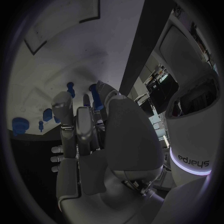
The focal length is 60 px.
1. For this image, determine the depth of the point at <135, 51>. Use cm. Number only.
10
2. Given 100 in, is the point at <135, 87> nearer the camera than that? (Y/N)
Y
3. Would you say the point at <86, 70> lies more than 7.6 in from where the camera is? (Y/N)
N
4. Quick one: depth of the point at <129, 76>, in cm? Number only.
18
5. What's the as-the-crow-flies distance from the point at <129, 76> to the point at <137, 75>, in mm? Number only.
37
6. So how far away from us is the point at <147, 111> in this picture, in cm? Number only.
155
